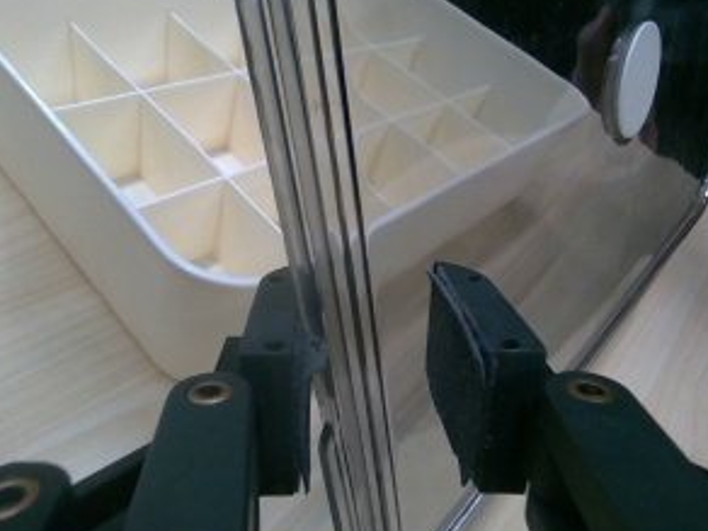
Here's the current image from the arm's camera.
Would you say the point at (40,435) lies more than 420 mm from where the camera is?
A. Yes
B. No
B

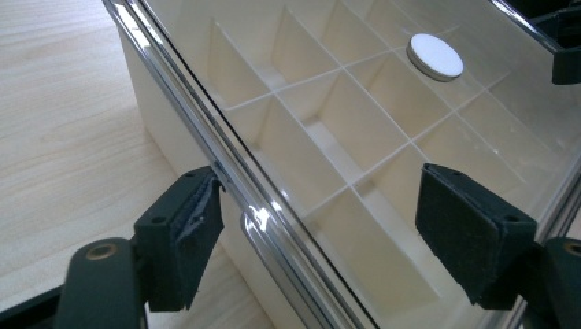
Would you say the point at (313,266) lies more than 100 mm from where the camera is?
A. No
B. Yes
A

